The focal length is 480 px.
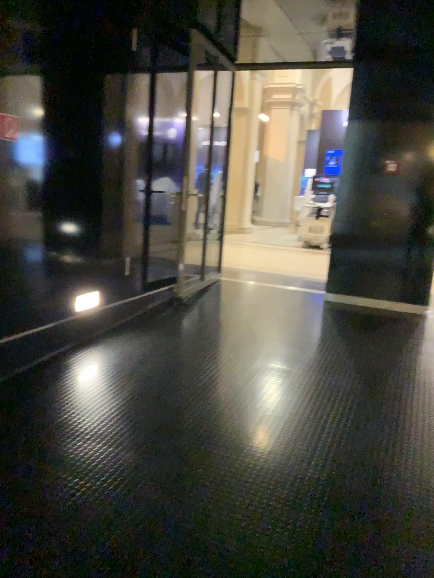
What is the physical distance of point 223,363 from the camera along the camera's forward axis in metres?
3.54

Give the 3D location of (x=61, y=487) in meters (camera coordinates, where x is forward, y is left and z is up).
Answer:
(2.13, 0.69, -0.91)

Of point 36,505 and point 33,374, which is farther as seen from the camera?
point 33,374

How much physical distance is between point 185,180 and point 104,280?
130 cm

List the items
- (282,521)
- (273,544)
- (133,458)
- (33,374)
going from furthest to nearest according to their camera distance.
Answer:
1. (33,374)
2. (133,458)
3. (282,521)
4. (273,544)

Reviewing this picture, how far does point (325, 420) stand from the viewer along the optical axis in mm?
2805

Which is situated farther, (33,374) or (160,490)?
(33,374)

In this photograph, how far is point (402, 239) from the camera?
482 centimetres

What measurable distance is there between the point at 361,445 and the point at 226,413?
2.53 feet

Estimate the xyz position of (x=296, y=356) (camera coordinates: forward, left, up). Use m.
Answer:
(3.72, -0.62, -0.57)

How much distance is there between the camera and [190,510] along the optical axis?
6.63 ft

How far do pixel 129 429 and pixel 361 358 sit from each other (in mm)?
1945

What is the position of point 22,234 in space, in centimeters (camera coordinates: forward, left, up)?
(310, 124, 31)

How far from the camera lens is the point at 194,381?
10.6 ft

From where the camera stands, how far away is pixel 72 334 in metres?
3.67

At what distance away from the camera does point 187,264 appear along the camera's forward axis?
4.96 metres

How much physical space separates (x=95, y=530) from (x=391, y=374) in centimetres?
232

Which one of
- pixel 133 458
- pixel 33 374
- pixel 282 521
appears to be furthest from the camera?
pixel 33 374

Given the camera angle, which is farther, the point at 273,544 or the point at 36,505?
the point at 36,505

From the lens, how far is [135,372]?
10.9 feet

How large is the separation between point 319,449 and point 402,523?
0.56 metres

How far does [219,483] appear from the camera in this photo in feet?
7.27

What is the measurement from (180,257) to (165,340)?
1226 millimetres
